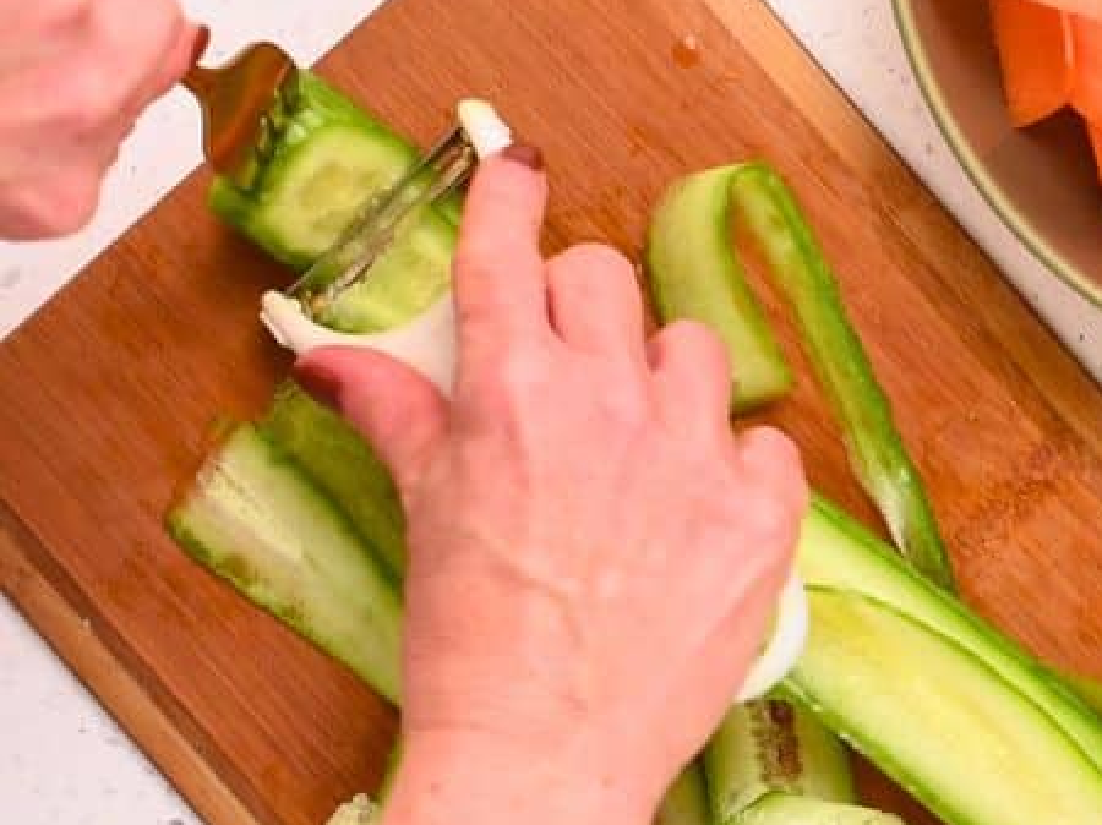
What's the range from the camera to the vegetable peeler near [442, 319], in mm? No need to be exact.
Answer:
745 mm
What's the range from the camera to the spot at pixel [456, 537], in mm? No need to be exact.
Answer:
701 mm
What's the range from the camera to the cucumber peel near [819, 319], in mm? No need to be exact.
Answer:
803 mm
What's the range from the camera to the spot at pixel [846, 740], in mm? No need to be exact.
Answer:
787 mm
What's the range from the camera to the spot at pixel [224, 260], in mm? No need to be exact.
Answer:
812 mm
What's the range from the camera to the spot at pixel [77, 703], in mm? No need to be exact.
Answer:
835 mm
So how far is the cucumber peel near [819, 319] from the vegetable peeler near [442, 319], in mm? No need to be exact.
Answer:
104 mm
